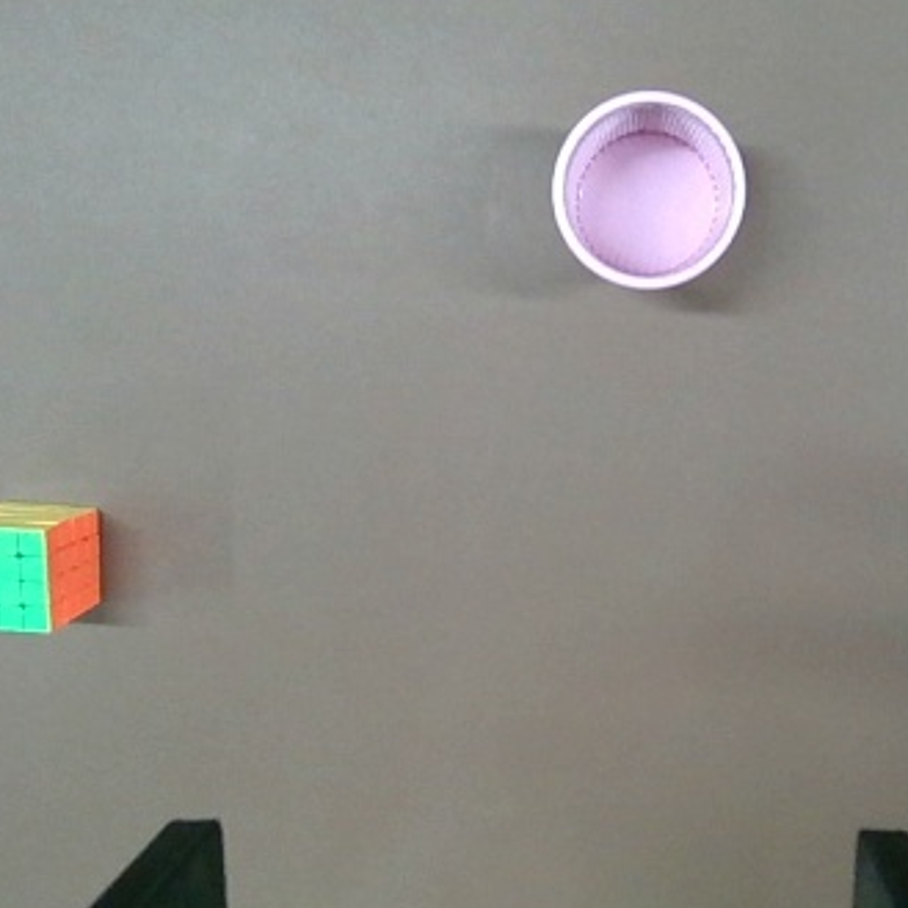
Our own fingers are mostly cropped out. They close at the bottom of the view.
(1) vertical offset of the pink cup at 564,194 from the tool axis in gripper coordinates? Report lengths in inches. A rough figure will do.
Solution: Up by 7 inches.
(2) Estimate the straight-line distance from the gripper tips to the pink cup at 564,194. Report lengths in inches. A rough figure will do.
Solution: About 16 inches.
